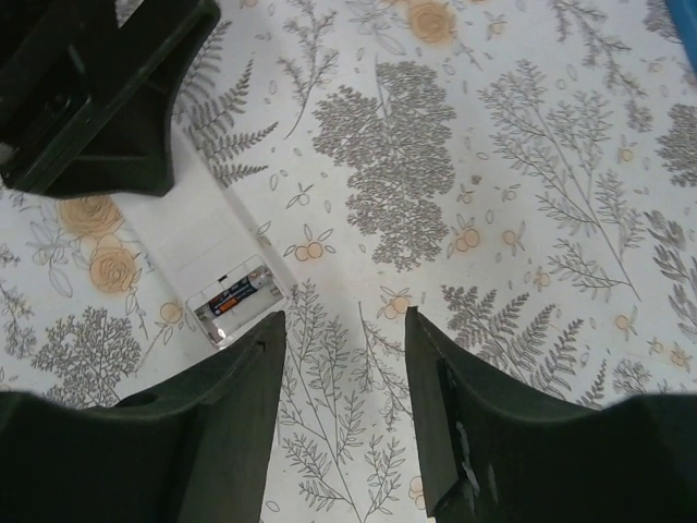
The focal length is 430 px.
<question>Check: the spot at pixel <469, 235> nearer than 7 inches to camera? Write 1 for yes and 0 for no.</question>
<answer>0</answer>
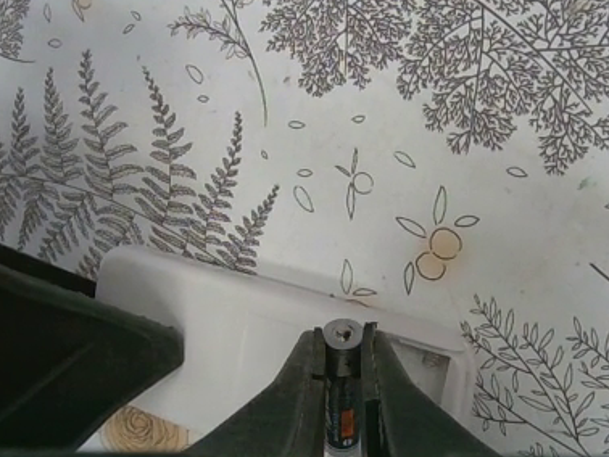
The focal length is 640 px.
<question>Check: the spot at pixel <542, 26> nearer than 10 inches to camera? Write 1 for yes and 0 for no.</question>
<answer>1</answer>
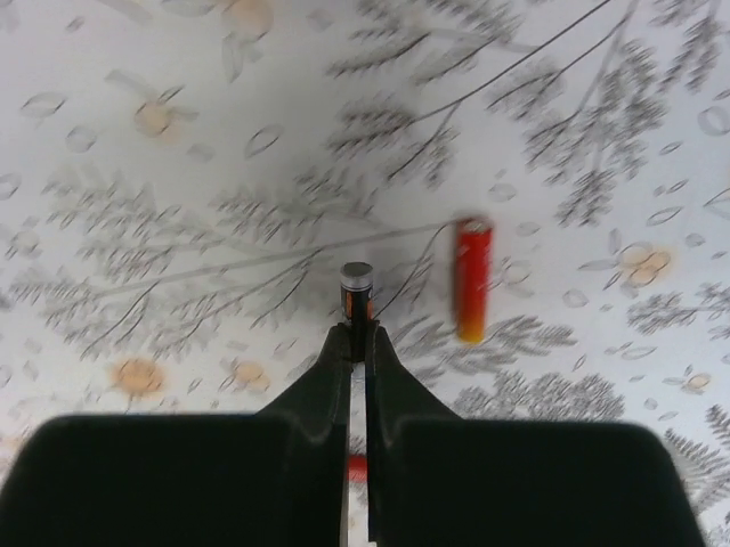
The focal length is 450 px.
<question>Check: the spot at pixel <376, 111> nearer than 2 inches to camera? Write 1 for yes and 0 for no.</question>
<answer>0</answer>
